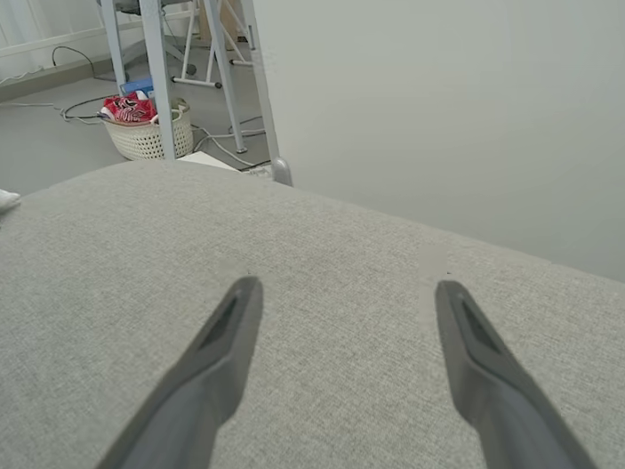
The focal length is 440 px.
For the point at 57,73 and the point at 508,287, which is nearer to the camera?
the point at 508,287

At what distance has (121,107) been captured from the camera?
4.834ft

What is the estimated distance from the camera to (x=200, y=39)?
2536 mm

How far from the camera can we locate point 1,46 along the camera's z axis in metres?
2.530

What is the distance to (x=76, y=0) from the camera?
8.929 ft

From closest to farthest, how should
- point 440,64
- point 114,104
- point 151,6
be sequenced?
1. point 440,64
2. point 151,6
3. point 114,104

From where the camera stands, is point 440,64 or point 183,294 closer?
point 183,294

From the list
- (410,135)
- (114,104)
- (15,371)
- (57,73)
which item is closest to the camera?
(15,371)

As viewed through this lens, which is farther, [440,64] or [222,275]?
[440,64]

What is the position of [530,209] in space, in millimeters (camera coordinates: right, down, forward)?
(249, -28, 486)

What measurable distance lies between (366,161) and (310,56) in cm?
16.3

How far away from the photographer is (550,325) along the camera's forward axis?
221 millimetres

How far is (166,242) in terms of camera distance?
33.6 cm

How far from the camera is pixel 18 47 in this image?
8.420 feet

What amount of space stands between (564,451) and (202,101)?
2181mm

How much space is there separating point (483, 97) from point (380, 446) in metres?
0.407

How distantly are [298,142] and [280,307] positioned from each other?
504mm

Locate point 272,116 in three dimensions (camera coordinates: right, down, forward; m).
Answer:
(-0.065, -0.196, 0.736)

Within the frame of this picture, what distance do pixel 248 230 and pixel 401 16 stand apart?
1.045 feet

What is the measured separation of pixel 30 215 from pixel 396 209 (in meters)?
0.444

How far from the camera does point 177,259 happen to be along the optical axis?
313mm

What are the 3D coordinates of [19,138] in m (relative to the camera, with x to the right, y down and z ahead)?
(-1.251, -0.410, 1.908)

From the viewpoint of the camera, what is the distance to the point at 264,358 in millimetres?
222
